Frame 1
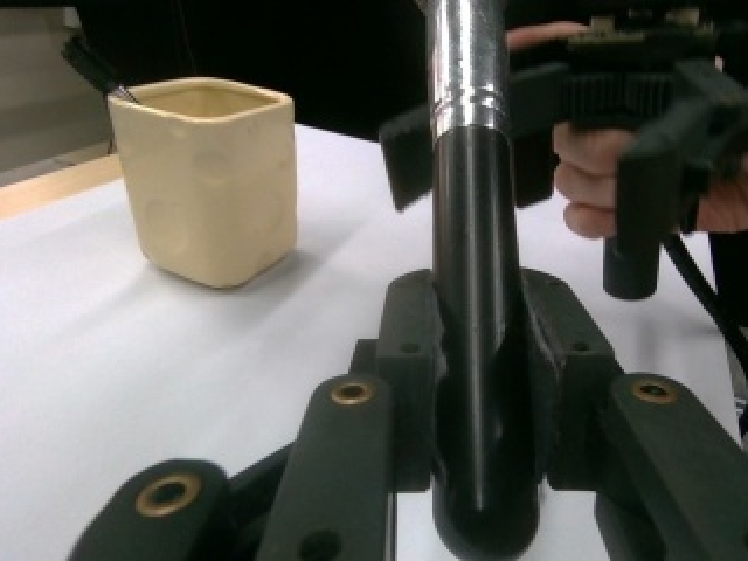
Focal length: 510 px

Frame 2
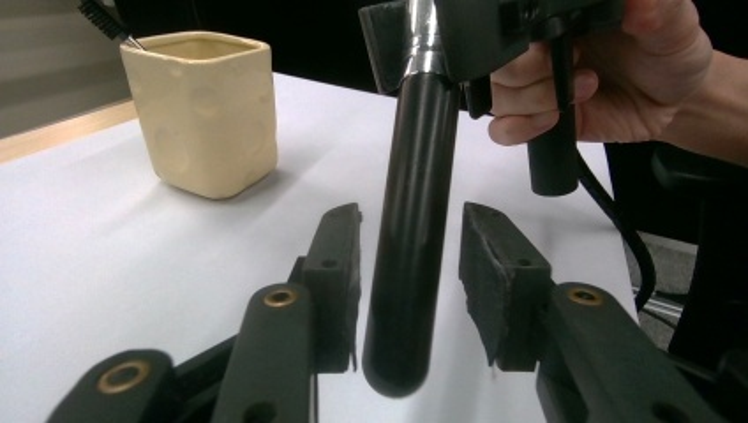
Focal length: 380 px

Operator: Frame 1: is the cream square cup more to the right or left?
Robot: left
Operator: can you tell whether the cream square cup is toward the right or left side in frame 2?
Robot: left
